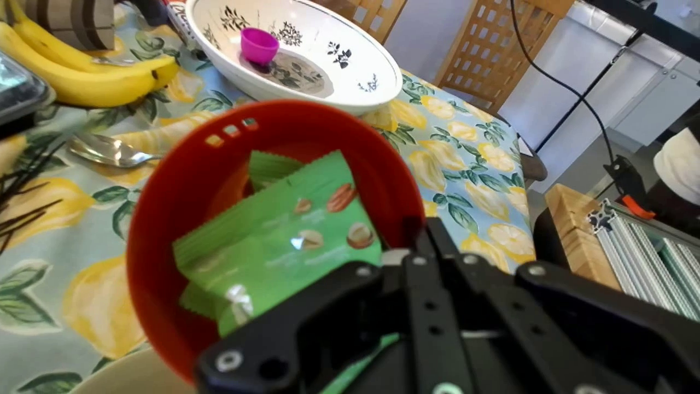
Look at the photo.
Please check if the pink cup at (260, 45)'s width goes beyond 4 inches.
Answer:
no
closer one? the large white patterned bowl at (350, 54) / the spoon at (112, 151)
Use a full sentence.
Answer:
In the depth comparison of the large white patterned bowl at (350, 54) and the spoon at (112, 151), the closer one is the spoon.
